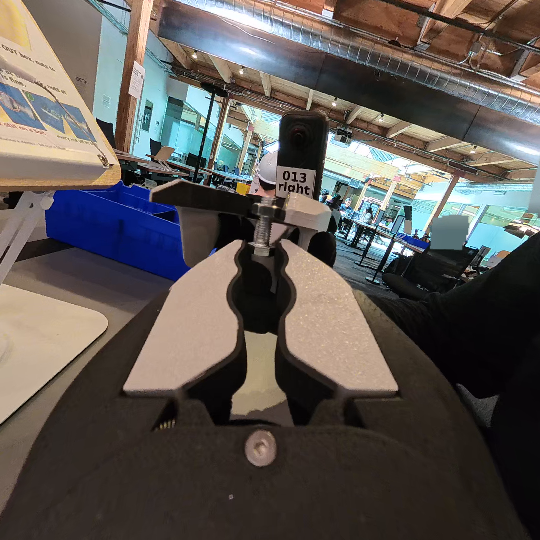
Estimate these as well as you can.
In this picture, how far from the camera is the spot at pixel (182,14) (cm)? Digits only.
359

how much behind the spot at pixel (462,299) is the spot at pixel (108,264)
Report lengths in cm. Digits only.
6

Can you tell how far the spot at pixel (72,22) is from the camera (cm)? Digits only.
467

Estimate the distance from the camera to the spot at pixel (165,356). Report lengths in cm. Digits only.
7

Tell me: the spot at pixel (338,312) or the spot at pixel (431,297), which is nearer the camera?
spot at pixel (338,312)

